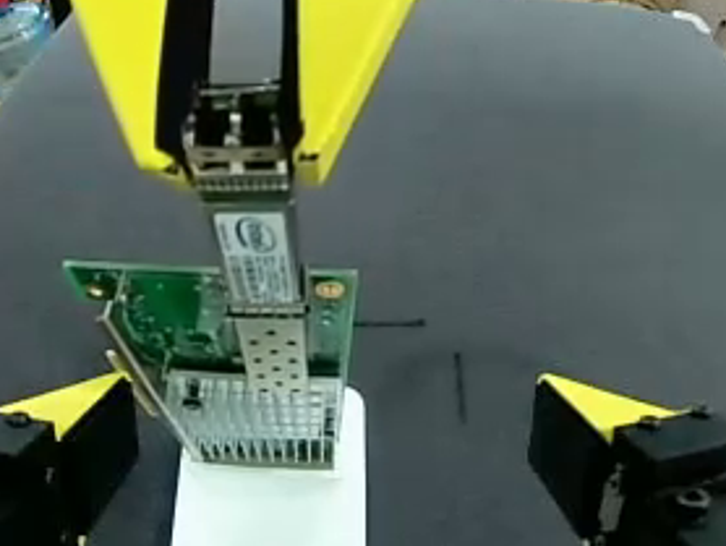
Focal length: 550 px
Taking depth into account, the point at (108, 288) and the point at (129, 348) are 1 inch apart.
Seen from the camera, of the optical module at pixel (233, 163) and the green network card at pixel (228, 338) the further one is the green network card.
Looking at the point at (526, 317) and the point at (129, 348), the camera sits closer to the point at (129, 348).
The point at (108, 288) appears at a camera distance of 5 inches.
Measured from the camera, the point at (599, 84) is 16 inches away.
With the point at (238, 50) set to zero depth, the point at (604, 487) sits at -13 inches.
